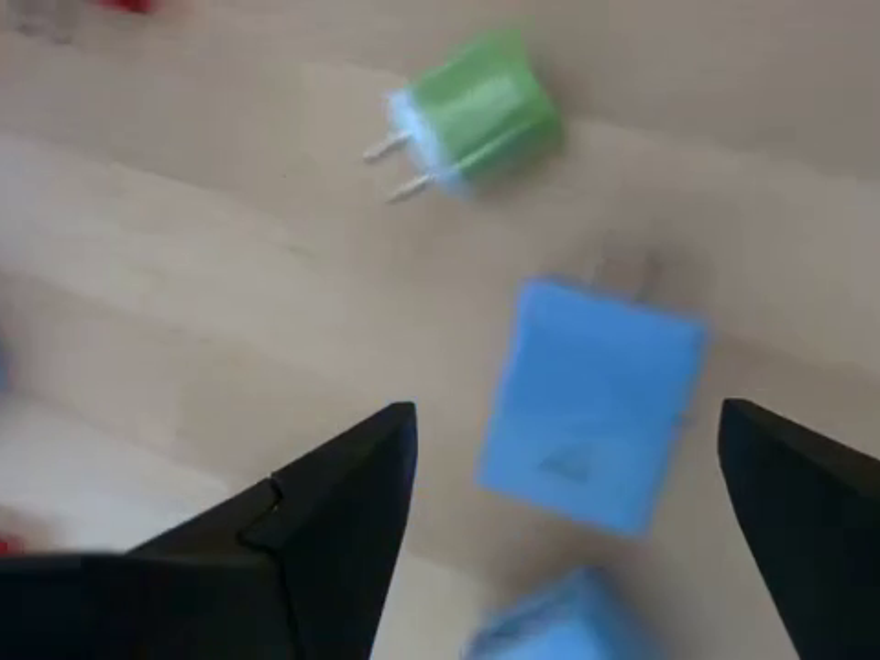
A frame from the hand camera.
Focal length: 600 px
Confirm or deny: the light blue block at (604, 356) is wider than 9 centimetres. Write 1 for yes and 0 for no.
0

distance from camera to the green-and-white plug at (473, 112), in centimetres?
14.0 centimetres

